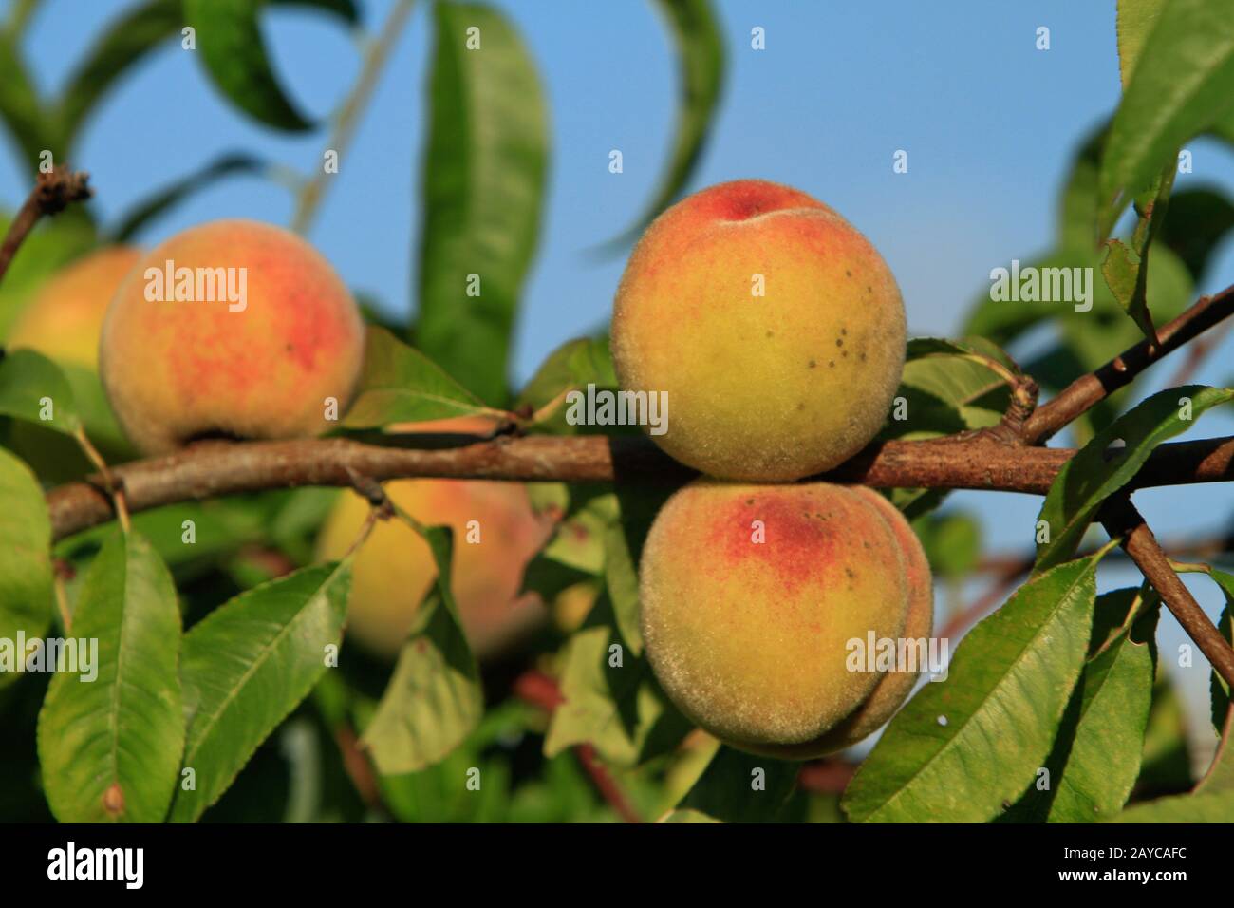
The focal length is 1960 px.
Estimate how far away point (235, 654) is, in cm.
45.8
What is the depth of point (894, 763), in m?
0.393
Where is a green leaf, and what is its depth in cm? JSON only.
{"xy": [124, 694], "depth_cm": 43.6}
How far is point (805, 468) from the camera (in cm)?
43.4
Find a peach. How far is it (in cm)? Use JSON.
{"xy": [759, 331], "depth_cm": 41.7}
